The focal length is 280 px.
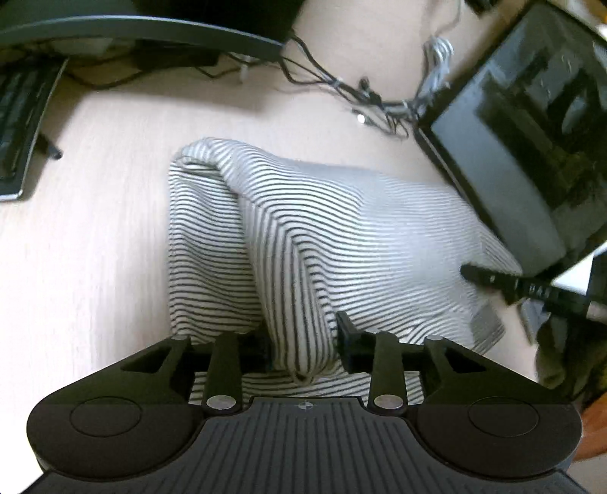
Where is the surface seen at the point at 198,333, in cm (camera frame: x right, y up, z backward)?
(-5.0, -4.0, -12.9)

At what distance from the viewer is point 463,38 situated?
34.7 centimetres

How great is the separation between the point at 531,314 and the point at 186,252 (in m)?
0.481

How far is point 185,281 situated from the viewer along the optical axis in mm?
139

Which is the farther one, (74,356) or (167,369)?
(74,356)

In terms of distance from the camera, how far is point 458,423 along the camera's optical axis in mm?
49

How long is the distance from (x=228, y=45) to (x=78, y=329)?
0.200 meters

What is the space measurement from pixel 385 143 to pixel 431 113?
15.1cm

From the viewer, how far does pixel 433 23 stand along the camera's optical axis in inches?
12.97

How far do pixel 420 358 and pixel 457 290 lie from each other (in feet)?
0.562

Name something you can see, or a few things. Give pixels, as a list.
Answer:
- striped garment [342, 236]

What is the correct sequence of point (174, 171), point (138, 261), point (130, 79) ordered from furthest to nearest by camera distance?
point (130, 79) > point (174, 171) > point (138, 261)

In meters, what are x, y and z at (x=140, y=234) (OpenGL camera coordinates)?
(-0.097, 0.010, -0.153)

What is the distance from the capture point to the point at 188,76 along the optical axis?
0.876ft

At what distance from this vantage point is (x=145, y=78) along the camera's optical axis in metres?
0.234

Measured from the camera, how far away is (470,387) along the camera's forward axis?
0.196 ft

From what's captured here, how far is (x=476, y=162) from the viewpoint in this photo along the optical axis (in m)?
0.375
